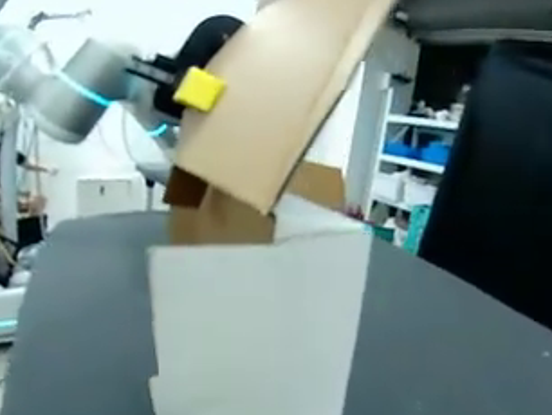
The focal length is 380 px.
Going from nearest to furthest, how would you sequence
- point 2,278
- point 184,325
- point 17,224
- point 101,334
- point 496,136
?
1. point 184,325
2. point 101,334
3. point 496,136
4. point 2,278
5. point 17,224

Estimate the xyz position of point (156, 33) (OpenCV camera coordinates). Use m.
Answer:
(-0.986, -1.532, 2.850)

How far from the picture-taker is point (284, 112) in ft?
0.456

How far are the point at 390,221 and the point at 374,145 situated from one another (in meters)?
0.858

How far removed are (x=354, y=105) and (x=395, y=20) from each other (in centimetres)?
116.2

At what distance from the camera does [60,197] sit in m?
2.754

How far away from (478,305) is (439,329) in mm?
164

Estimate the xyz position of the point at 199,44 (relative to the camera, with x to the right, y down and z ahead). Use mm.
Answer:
(-69, -153, 318)

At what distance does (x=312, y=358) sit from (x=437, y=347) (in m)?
0.278

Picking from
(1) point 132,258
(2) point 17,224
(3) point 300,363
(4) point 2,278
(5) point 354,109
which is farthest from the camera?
(5) point 354,109

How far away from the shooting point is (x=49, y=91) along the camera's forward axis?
1.430 ft

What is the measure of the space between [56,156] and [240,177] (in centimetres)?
310.9

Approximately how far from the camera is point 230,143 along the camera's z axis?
0.176m

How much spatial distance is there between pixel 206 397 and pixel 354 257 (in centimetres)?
7.4

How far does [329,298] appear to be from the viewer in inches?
5.27

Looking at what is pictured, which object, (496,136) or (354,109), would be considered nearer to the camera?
(496,136)

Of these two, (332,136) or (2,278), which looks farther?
(332,136)

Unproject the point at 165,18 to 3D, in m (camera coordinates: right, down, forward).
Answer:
(-0.923, -1.670, 2.852)

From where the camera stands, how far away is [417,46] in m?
3.882

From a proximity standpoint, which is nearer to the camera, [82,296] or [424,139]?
[82,296]

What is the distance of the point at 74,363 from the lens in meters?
0.243

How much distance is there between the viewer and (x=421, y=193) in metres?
3.131

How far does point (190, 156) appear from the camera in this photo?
230 millimetres
